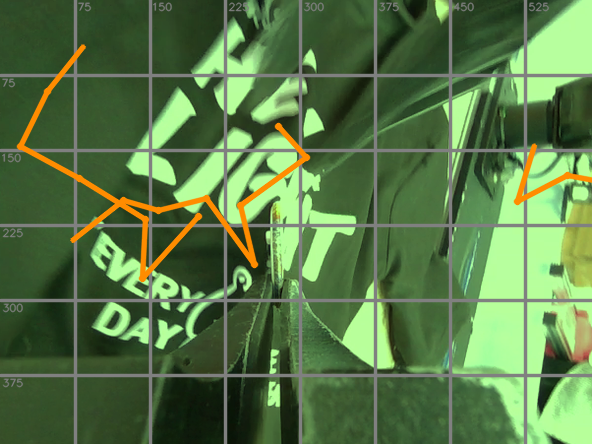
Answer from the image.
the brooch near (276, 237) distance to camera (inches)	6
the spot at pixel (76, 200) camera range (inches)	6
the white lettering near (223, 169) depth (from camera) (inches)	8
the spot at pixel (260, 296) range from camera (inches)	5
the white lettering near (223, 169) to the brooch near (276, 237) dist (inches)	3
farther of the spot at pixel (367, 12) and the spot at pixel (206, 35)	spot at pixel (367, 12)
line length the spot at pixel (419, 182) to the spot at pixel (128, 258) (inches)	10
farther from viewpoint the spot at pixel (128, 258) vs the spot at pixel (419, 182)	spot at pixel (419, 182)
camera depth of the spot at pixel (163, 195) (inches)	7
